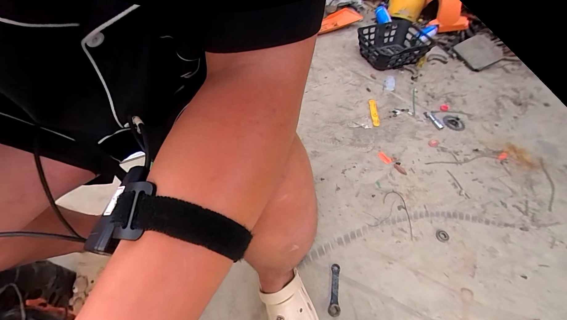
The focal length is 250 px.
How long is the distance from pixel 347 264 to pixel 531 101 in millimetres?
1010

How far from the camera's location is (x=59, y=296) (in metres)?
0.57

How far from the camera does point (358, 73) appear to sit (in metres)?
1.17

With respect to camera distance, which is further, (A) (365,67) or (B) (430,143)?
(A) (365,67)

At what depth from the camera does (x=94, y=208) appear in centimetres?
78.0

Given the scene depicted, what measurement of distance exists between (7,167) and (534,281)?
116.4 cm

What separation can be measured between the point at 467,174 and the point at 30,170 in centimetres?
111.9

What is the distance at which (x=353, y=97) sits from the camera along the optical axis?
1084mm

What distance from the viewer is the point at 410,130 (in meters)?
0.96

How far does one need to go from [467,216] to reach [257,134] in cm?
88.2

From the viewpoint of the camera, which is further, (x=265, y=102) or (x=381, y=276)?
(x=381, y=276)

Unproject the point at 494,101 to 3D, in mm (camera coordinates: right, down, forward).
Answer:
(867, -239, 1015)

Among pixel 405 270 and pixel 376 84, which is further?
pixel 376 84

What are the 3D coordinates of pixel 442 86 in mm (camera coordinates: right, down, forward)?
(692, -319, 1074)

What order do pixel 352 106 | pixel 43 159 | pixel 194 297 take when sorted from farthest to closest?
pixel 352 106 → pixel 43 159 → pixel 194 297

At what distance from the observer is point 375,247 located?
0.72m

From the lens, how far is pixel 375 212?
30.64 inches

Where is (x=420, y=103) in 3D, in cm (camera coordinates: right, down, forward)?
(56.8, -23.2, 102.5)

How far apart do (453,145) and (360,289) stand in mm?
641

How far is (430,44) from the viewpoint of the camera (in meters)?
1.12

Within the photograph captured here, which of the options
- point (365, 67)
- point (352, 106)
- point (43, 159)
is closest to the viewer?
point (43, 159)

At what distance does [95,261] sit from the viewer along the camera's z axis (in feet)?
1.98

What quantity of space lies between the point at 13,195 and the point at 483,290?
998 millimetres
